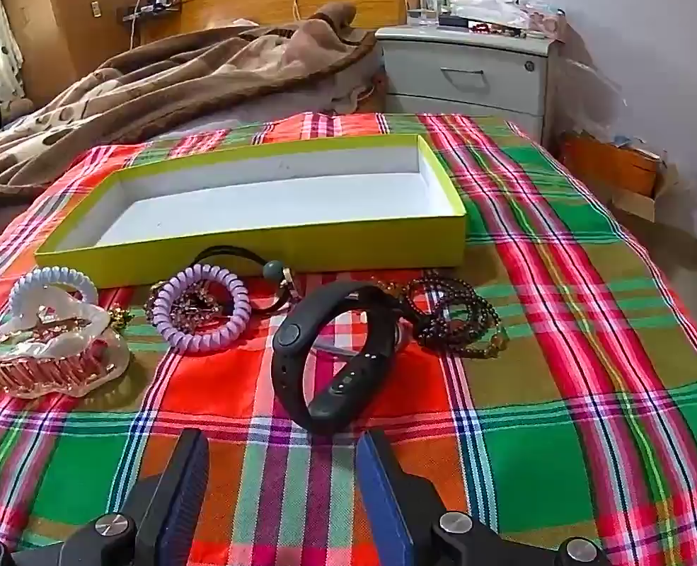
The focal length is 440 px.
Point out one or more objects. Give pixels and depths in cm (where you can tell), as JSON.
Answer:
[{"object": "open yellow-green box", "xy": [320, 247], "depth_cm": 24.8}, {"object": "lilac coil tie", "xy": [199, 310]}, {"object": "black wristband", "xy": [329, 346], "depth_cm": 21.0}]

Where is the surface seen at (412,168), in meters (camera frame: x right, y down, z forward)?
(0.057, -0.100, 0.368)

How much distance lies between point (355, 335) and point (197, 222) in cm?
17.1

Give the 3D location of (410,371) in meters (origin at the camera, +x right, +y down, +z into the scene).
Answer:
(0.029, 0.040, 0.196)

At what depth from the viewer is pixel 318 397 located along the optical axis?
175 millimetres

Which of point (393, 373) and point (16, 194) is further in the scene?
point (16, 194)

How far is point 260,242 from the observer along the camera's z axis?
0.241m

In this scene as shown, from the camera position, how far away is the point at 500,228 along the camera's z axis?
11.47 inches

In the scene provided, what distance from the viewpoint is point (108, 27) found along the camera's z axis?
1.651m

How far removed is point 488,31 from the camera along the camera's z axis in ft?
2.905

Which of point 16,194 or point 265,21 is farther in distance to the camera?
point 265,21

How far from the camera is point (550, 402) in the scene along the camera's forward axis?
6.86 inches

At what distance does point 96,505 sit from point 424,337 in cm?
16.5

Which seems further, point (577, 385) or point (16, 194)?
point (16, 194)

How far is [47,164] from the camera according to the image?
0.548 metres

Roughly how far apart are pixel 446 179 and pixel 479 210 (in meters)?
0.045

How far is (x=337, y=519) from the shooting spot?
137 mm

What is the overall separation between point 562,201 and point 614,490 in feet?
0.812
